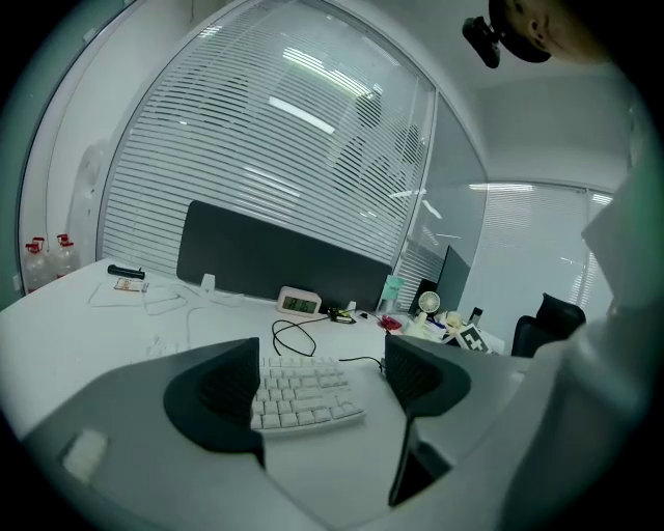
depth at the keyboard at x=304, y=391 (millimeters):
214
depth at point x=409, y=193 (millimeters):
746
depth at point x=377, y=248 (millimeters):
723
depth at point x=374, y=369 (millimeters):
341
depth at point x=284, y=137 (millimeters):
437
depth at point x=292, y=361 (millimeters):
256
